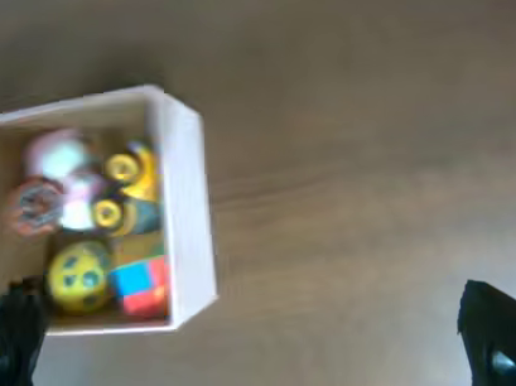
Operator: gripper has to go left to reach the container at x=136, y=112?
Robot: Yes
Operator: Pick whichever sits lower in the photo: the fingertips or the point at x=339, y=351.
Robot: The point at x=339, y=351
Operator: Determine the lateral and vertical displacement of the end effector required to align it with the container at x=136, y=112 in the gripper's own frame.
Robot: 100 millimetres left, 51 millimetres down
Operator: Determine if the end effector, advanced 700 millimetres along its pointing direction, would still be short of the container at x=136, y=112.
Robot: No
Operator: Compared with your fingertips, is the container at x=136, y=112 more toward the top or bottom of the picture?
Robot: Top
